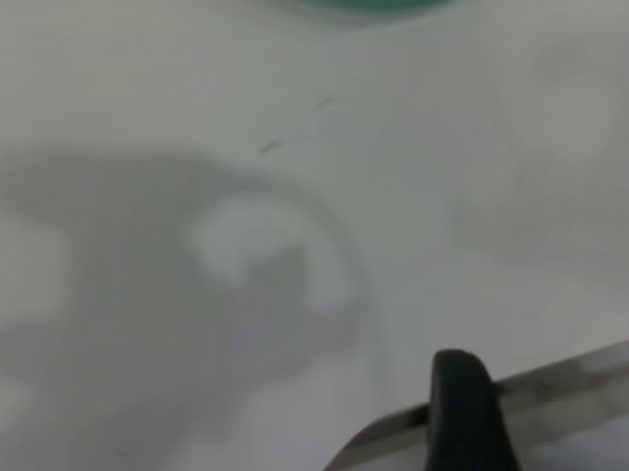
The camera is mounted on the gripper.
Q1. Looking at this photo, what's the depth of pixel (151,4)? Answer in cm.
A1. 32

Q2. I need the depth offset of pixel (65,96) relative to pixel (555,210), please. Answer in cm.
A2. -5

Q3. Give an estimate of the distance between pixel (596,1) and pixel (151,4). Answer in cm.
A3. 21

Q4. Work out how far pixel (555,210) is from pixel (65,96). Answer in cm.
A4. 23

